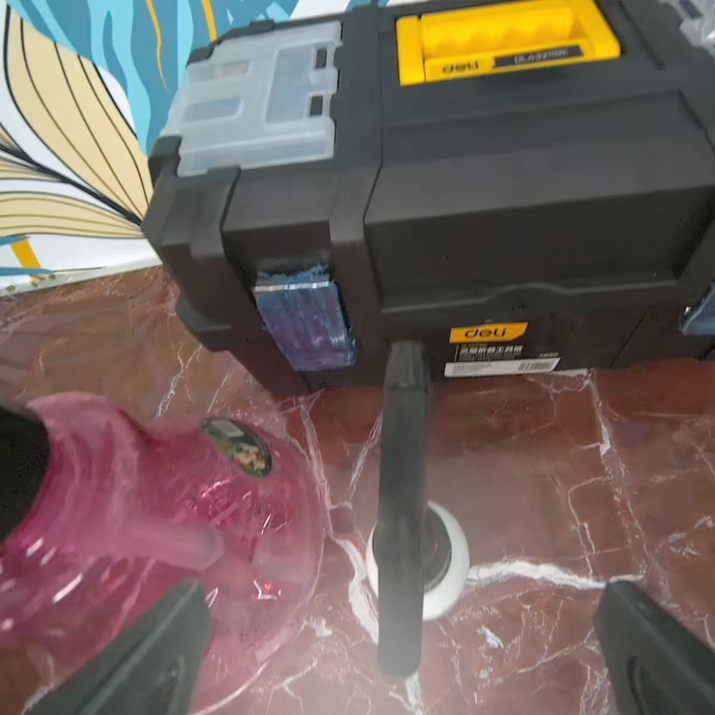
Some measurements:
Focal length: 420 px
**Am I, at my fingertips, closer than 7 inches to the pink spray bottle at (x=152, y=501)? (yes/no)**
yes

